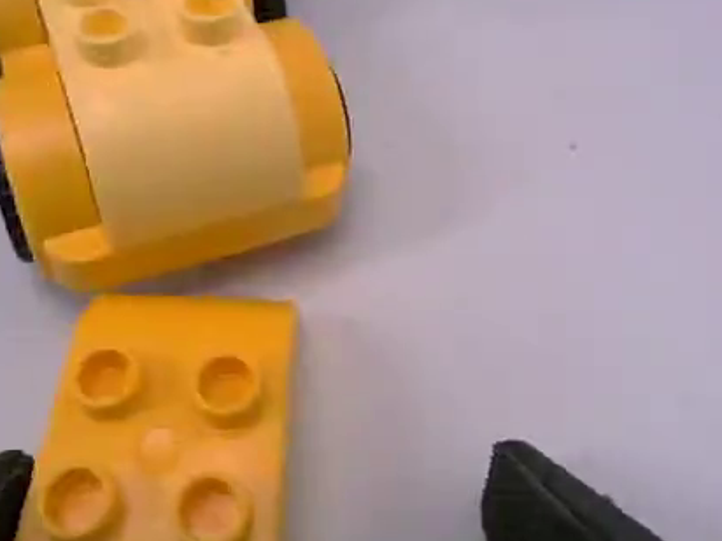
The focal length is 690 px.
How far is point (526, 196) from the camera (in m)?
0.137
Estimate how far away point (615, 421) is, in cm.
10.9
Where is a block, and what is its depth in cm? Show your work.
Position in the image: (156, 464)
Edge pixels: (35, 466), (285, 482)
Span in pixels = √((285 − 35)² + (482 − 466)²) = 251 px
True span ≈ 3.2 cm
Distance = focal length × true span ÷ span in pixels = 690 × 3.2 ÷ 251 = 8.8 cm
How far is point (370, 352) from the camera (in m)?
0.119
